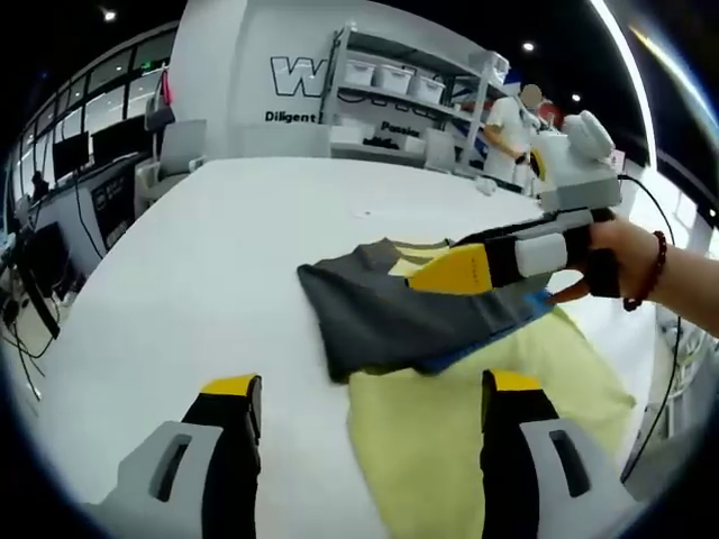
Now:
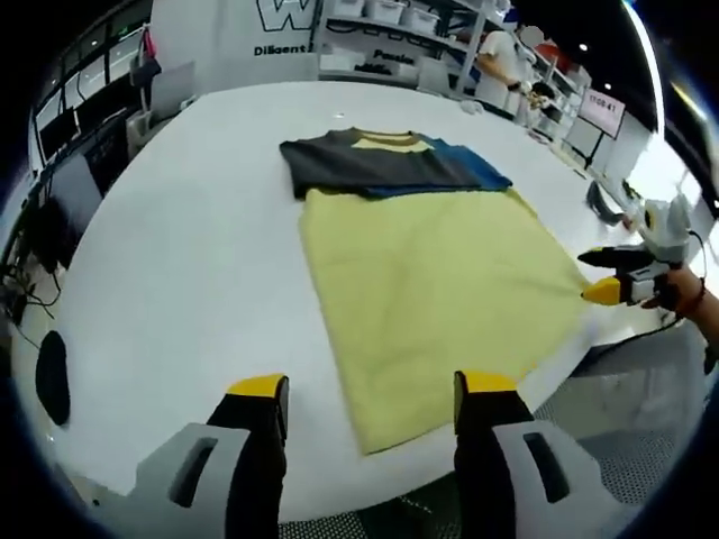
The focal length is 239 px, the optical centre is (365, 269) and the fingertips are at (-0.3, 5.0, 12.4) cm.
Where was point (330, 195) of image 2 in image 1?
[380, 376]
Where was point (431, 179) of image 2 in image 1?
[490, 325]
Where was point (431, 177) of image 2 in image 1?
[490, 323]
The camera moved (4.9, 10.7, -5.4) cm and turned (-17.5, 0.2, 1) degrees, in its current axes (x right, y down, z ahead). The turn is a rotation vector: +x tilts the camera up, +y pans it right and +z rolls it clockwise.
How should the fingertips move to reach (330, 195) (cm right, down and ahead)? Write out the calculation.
In image 1: (380, 376)
Lens distortion: too large to triangulate
Depth: about 24.3 cm
Right of the camera: about -3.6 cm
Down from the camera: about -7.8 cm
From the fingertips = (right, down, depth) - fingertips = (-3.6, -7.8, 24.3) - (-0.3, 5.0, 12.4) = (-3.3, -12.8, 11.9) cm
Would closing now pinch that exact spot? no
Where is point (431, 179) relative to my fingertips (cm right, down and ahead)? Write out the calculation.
In image 1: (490, 325)
Lens distortion: too large to triangulate
Depth: about 30.1 cm
Right of the camera: about 9.1 cm
Down from the camera: about -12.4 cm
From the fingertips = (right, down, depth) - fingertips = (9.1, -12.4, 30.1) - (-0.3, 5.0, 12.4) = (9.4, -17.4, 17.7) cm
Would closing now pinch that exact spot? no
